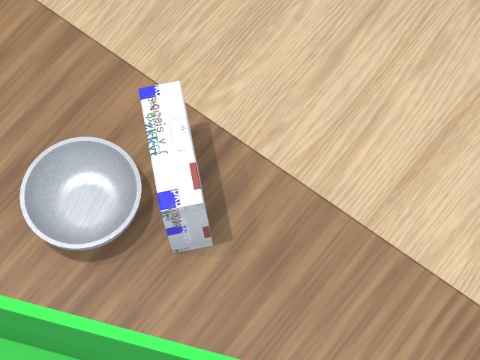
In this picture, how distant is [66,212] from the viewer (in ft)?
2.769

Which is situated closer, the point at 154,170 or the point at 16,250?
the point at 154,170

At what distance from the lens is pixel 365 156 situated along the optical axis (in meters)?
1.553

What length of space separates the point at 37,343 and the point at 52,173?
0.120 m

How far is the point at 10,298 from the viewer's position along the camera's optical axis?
744 millimetres

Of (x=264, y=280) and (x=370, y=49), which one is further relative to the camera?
(x=370, y=49)

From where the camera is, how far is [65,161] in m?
0.850

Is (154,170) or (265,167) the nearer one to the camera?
(154,170)

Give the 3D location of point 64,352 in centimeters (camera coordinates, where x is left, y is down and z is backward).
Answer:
(11.1, 10.9, -79.5)

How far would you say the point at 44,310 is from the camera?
2.428 ft

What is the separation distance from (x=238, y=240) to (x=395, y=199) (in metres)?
0.720

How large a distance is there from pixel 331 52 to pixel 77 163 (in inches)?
32.02

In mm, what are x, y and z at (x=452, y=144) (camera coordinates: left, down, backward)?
(-263, -44, -1553)

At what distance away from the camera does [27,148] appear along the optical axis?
0.871 metres

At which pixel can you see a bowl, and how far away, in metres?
[81,193], 0.849 metres

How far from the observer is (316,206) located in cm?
83.9

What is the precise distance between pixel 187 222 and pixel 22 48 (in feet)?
0.683

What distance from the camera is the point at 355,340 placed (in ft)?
2.619
